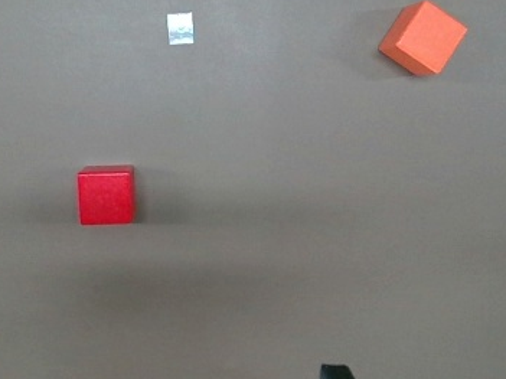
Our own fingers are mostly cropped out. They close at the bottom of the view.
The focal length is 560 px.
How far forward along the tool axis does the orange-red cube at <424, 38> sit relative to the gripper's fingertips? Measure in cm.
Estimated 35.5 cm.

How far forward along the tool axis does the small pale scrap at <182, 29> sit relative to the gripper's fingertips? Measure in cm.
Estimated 39.6 cm.

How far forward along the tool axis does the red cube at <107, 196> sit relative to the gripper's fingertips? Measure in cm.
Estimated 35.4 cm.

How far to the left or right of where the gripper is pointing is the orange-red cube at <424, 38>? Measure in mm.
That's 220 mm right.

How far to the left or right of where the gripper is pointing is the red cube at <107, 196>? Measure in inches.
Should be 2.7 in left.

